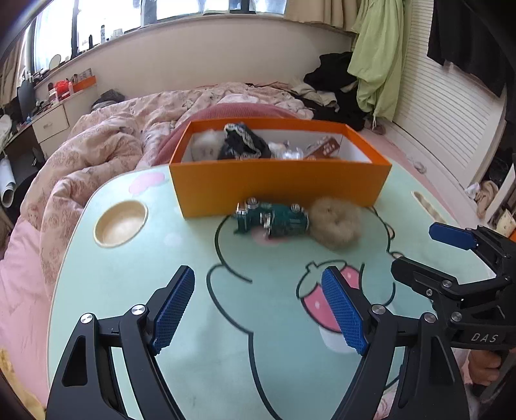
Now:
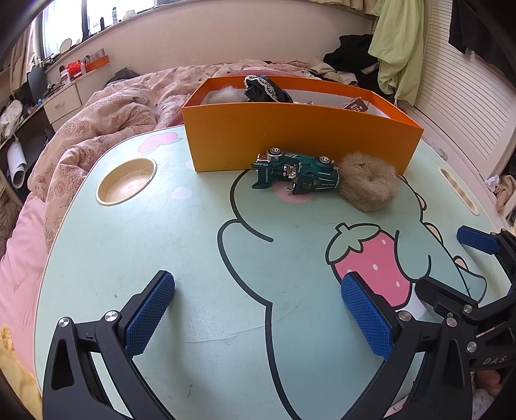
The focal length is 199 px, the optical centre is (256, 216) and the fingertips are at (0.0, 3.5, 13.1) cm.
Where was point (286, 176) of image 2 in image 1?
[262, 224]
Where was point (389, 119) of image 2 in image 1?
[357, 162]
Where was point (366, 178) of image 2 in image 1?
[332, 222]
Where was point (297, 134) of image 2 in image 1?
[271, 186]
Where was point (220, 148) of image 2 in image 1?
[204, 199]
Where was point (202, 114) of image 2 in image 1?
[186, 171]
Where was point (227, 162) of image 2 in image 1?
[210, 210]
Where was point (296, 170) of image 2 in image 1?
[270, 219]
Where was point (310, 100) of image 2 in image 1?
[285, 139]
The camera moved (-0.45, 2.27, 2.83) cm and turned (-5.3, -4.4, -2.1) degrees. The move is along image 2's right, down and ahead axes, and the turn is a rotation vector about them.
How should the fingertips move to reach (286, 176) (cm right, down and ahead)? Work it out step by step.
Match in image 1: (262, 224)
Lens distortion: small
With the camera's turn undone = (262, 224) rotated by (5.3, 4.4, 2.1) degrees = (277, 206)
Shift in y = 206 − 176 = 30 px
Pixels from centre = 206 − 216 = -10 px
Depth = (focal length × move down − pixels from centre × move ahead) / shift = (199 × 2.27 − (-10) × 2.83) / 30 = (451.73 − (-28.3)) / 30 = 480.03 / 30 = 16.0 cm
Right of the camera = (x − centre x) × depth / focal length = (286 − 256) × 16.0 / 199 = 2.4 cm
Down from the camera = (y − centre y) × depth / focal length = (176 − 216) × 16.0 / 199 = -3.2 cm
From the fingertips = (right, down, depth) − fingertips = (2.4, -3.2, 16.0) − (0.0, 3.5, 13.1) = (2.4, -6.7, 2.9) cm
If I closed now, would that point be between the fingertips? no
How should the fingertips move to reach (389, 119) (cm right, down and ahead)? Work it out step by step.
Match in image 1: (357, 162)
Lens distortion: too large to triangulate
Depth by eye ≈ 13.4 cm
Right of the camera ≈ 11.9 cm
Down from the camera ≈ -8.8 cm
From the fingertips = (right, down, depth) − fingertips = (11.9, -8.8, 13.4) − (0.0, 3.5, 13.1) = (11.9, -12.3, 0.3) cm
If I closed now, would that point be between the fingertips? no
